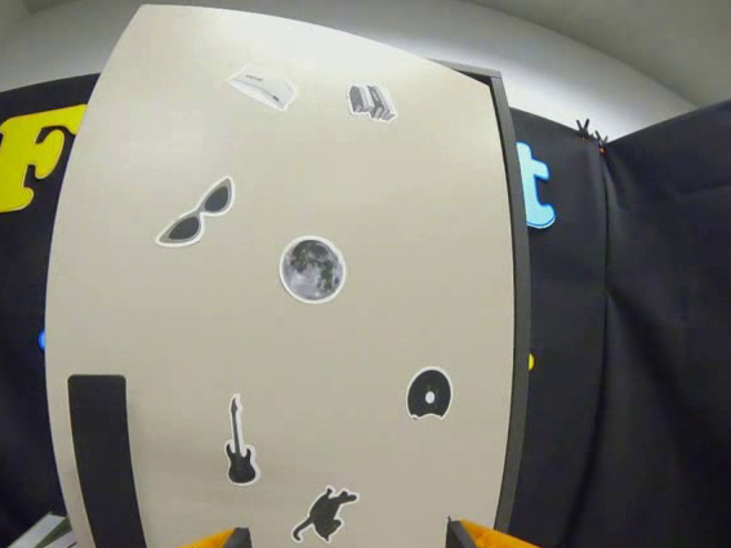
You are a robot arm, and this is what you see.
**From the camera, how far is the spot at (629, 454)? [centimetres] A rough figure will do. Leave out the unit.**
95

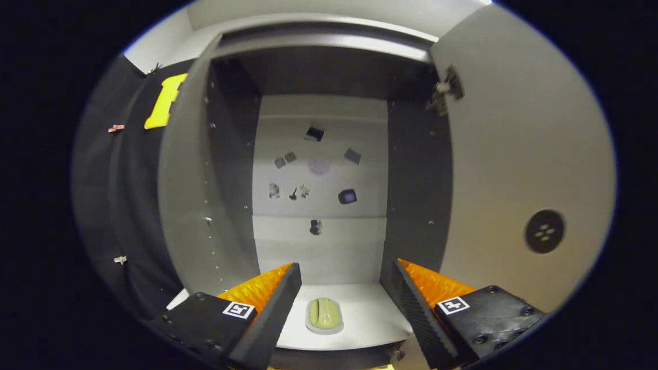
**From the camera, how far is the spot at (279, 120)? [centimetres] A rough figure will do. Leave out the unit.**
46

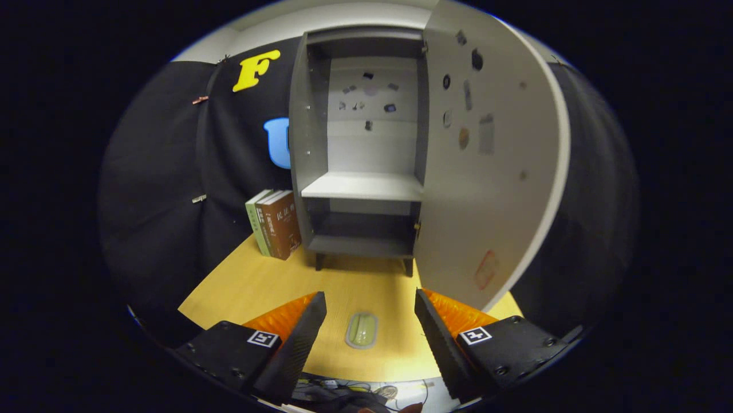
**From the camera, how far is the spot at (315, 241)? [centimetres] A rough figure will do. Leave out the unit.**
59

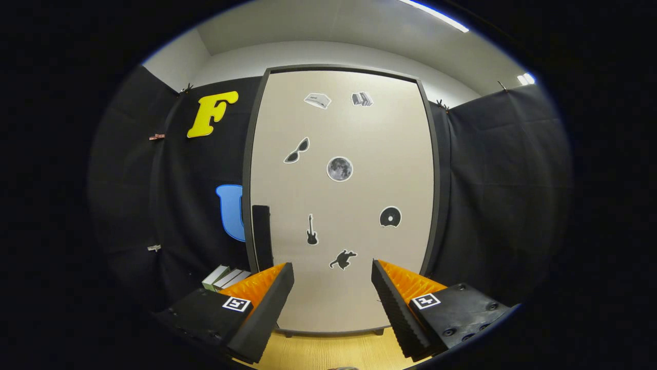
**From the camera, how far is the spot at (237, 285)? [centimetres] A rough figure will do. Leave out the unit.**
9

